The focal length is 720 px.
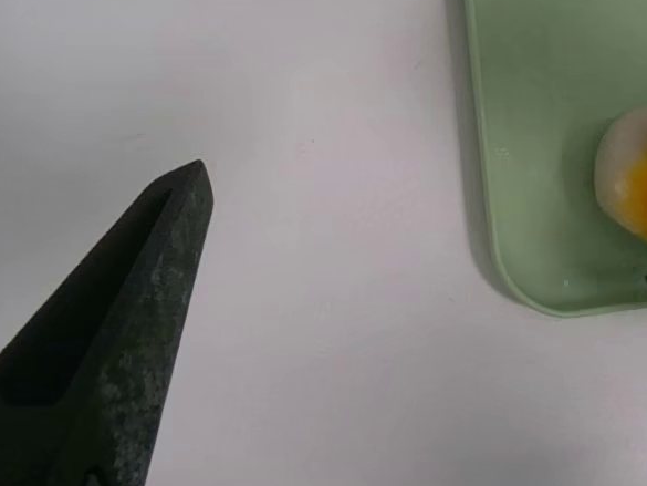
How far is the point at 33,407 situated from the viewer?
7.9 cm

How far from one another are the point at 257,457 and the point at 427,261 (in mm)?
108

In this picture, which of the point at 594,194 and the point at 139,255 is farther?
the point at 594,194

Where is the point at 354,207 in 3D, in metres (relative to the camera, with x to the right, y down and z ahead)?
(0.014, -0.016, 0.311)

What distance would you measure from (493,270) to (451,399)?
0.06 m

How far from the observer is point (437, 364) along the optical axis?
31.0cm

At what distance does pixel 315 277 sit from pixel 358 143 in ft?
0.20

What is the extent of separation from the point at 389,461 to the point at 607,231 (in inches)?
5.55

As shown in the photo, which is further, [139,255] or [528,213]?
[528,213]

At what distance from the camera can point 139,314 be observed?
9.4 cm

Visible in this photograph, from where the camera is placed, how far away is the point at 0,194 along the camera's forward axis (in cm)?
30.4

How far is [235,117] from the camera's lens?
0.31 m

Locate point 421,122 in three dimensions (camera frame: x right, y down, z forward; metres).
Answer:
(0.044, -0.054, 0.314)

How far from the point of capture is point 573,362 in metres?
0.31

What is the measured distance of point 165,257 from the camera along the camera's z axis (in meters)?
0.10

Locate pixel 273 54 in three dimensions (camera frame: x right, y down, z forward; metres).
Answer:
(-0.021, -0.082, 0.312)

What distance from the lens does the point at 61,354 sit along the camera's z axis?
0.284 feet

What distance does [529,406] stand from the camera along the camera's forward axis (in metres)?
0.31

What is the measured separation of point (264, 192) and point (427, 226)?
72mm

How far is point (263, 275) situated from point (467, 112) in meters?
0.12
